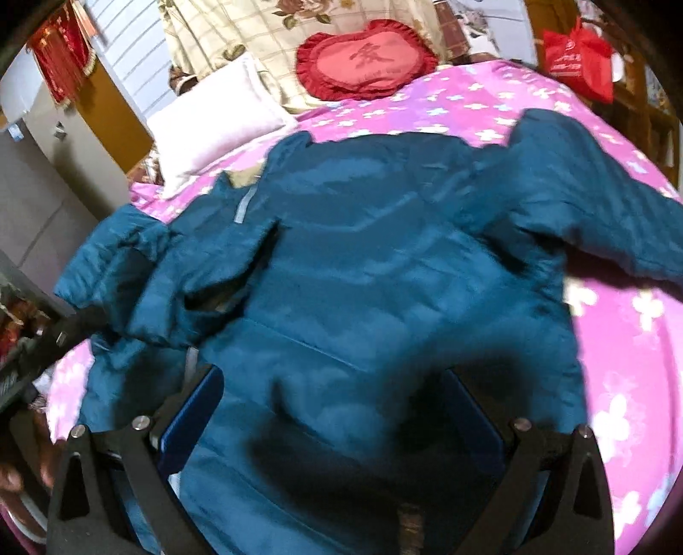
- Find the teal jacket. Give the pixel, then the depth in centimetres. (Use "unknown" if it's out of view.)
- (384,273), 17.1 centimeters
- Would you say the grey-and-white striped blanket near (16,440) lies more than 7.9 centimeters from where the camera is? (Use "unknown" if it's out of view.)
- unknown
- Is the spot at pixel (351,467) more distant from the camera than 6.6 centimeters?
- Yes
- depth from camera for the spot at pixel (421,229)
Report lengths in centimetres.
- Roughly 17.7 centimeters from the viewpoint.
